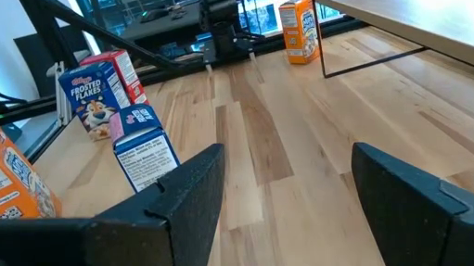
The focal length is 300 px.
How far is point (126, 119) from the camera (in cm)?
26.0
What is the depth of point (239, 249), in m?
0.268
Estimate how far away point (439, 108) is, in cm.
38.5
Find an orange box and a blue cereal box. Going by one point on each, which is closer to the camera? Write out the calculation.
Orange box: pixel (296, 10), depth ≈ 57.3 cm
Blue cereal box: pixel (143, 150), depth ≈ 23.4 cm
Depths: 23.4 < 57.3
Closer: blue cereal box
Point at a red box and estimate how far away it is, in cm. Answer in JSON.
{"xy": [116, 57], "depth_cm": 53.2}
